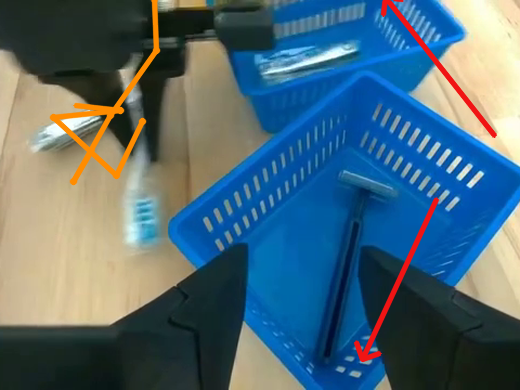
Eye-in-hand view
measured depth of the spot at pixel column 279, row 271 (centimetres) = 21.1
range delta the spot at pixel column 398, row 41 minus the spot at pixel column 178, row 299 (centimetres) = 20.6
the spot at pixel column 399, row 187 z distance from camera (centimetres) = 23.3
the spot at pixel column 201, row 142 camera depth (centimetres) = 26.2
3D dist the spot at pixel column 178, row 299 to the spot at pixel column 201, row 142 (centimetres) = 20.3
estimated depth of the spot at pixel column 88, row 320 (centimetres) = 20.5
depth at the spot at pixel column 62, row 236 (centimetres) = 23.1
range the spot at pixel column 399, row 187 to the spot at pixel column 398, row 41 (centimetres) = 12.7
